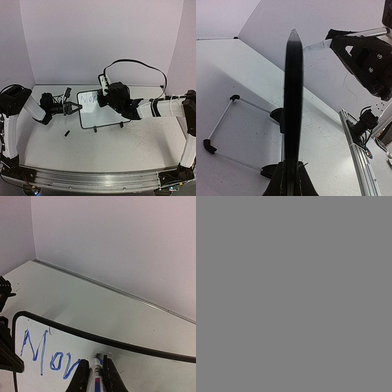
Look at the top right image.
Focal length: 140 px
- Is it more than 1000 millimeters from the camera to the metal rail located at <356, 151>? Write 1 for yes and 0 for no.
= 0
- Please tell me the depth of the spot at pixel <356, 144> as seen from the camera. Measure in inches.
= 21
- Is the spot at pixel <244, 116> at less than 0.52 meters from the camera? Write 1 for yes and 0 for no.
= 1
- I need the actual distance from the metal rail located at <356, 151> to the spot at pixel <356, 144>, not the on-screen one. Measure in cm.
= 5
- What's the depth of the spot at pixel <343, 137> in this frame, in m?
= 0.55
